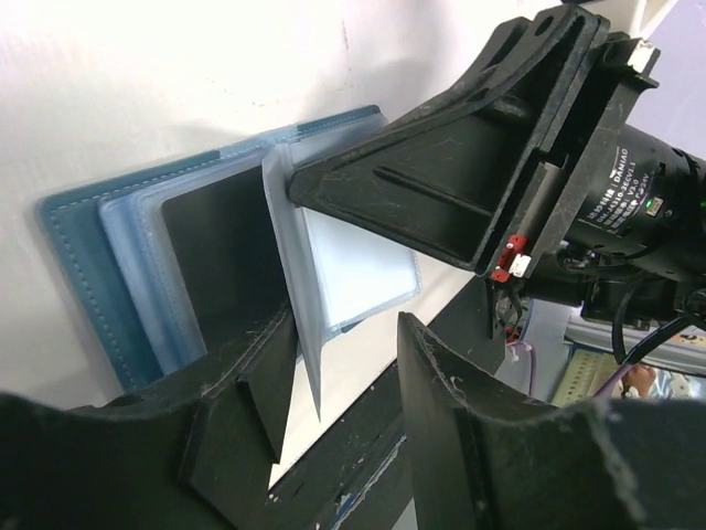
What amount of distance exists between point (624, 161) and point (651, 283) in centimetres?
23.7

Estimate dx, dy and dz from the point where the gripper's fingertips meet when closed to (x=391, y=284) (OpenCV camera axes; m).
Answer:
(0.021, -0.009, 0.067)

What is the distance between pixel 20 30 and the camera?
0.10 metres

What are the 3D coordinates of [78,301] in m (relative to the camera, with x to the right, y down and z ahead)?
(-0.082, 0.010, 0.126)

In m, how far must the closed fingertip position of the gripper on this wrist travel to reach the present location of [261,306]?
0.04

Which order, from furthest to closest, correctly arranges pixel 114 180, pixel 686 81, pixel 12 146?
pixel 686 81
pixel 114 180
pixel 12 146

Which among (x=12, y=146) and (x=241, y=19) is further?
(x=241, y=19)

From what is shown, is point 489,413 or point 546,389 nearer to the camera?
point 489,413

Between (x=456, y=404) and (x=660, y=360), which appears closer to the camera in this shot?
(x=456, y=404)

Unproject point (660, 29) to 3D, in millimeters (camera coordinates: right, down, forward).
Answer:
(382, -303, 540)

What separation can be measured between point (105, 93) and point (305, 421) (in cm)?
16.8

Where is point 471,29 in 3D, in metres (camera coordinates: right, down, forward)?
(0.077, -0.162, 0.290)

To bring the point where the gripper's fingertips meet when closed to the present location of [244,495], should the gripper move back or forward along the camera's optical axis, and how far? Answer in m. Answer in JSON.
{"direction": "back", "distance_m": 0.067}

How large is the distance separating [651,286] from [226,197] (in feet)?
1.18

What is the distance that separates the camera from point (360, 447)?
268mm

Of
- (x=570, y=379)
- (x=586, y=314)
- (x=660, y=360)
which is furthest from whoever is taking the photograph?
(x=570, y=379)

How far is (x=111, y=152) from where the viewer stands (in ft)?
0.41

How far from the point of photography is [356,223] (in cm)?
17.3

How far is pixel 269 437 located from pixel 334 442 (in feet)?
0.51

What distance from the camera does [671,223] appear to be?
0.18 meters

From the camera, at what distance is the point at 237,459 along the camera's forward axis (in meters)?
0.08

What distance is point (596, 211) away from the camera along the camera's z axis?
0.576 ft

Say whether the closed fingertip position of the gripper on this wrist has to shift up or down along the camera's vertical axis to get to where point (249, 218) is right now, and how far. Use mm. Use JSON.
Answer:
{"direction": "up", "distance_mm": 35}

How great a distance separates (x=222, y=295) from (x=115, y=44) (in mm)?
84

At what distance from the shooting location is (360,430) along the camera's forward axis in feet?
0.87

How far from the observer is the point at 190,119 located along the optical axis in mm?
144

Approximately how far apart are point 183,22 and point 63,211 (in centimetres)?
7.0
